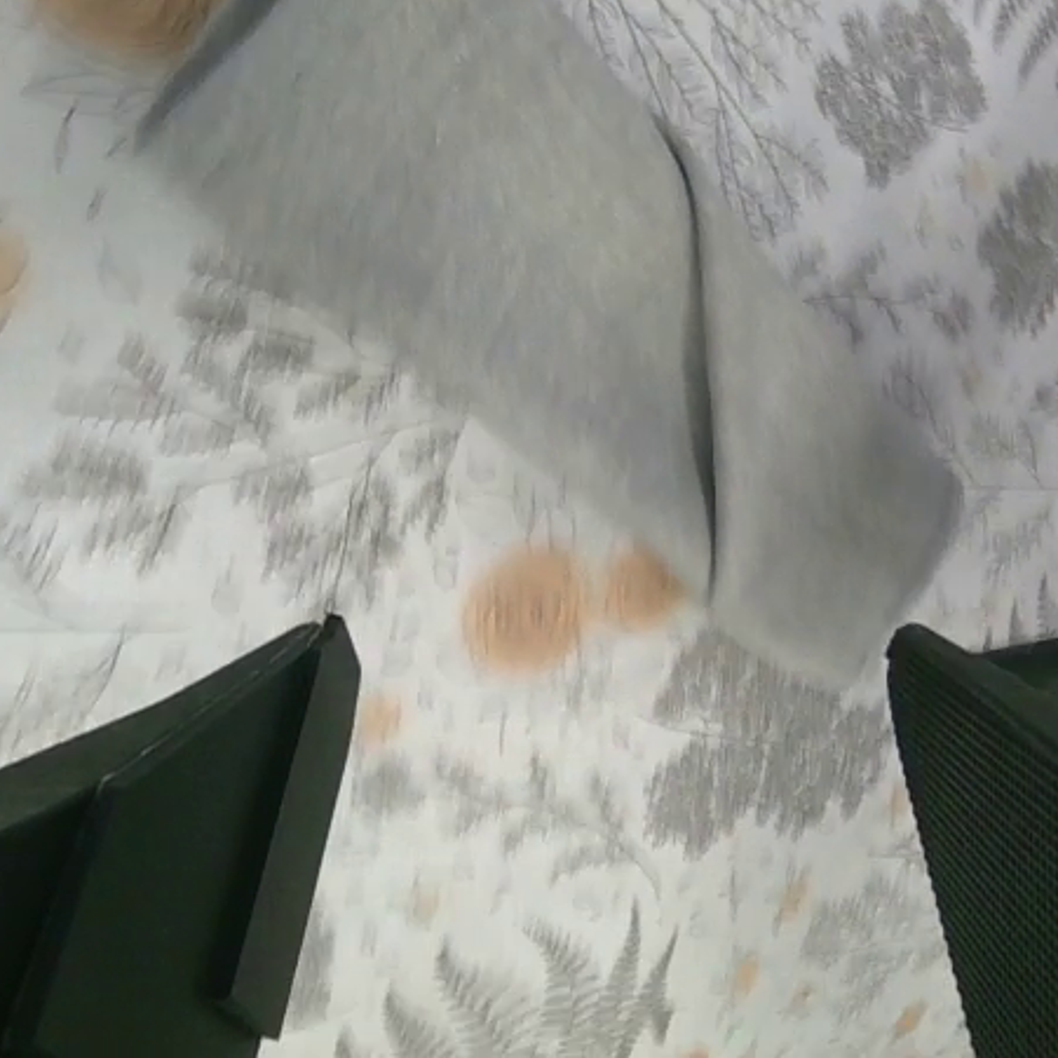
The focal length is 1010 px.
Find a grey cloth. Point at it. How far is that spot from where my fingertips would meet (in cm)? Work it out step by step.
Where the fingertips would meet: at (614, 633), depth: about 14.9 cm
Grey cloth: at (428, 165), depth: about 22.7 cm
Ahead = object depth - fingertip depth = 22.7 - 14.9 = 7.8 cm
Right of the fingertips: about -4.3 cm
Down from the fingertips: about -9.5 cm
Straight-line distance = sqrt(ahead^2 + right^2 + down^2) = sqrt(7.8^2 + (-4.3)^2 + (-9.5)^2) = 13.0 cm
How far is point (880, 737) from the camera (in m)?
0.401
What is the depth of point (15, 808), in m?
0.077
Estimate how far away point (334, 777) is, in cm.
14.0
